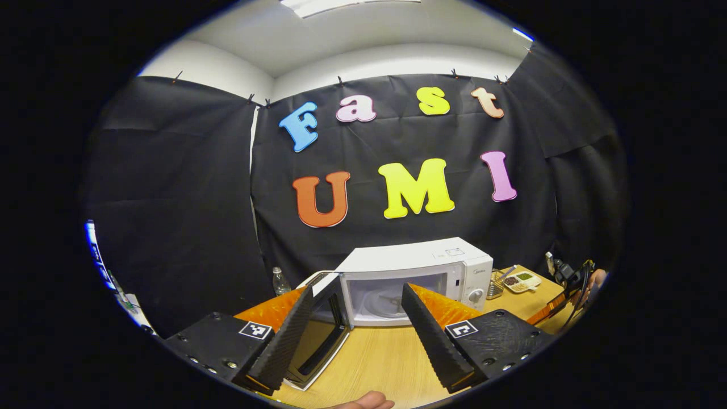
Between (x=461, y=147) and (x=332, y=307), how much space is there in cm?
88.8

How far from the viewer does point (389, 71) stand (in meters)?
0.843

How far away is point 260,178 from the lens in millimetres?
873

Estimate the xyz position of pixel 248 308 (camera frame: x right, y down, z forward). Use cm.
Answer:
(-57.1, 58.3, 65.4)

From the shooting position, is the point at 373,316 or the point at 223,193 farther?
the point at 223,193

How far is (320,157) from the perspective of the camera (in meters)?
0.860

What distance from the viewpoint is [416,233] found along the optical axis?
758 mm

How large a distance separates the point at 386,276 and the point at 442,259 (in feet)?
0.463

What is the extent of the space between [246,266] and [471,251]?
0.938 meters

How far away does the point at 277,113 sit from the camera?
90.6cm

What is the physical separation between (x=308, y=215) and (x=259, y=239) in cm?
32.6

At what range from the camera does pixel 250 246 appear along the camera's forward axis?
30.53 inches

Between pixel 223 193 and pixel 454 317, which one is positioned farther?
pixel 223 193

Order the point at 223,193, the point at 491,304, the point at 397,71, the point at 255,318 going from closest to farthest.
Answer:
the point at 255,318, the point at 491,304, the point at 223,193, the point at 397,71

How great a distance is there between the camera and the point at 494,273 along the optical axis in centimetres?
55.2

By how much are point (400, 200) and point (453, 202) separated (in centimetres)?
24.2

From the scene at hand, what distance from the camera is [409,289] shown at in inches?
5.27

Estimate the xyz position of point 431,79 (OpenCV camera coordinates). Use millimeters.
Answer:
(425, -865, 769)

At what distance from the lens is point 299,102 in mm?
891

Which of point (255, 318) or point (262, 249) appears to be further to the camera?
point (262, 249)

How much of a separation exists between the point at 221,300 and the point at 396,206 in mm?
973

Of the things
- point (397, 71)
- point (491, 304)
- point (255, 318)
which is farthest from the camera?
point (397, 71)

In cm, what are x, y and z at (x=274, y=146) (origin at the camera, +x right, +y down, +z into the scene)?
(-48.8, -39.1, 89.4)
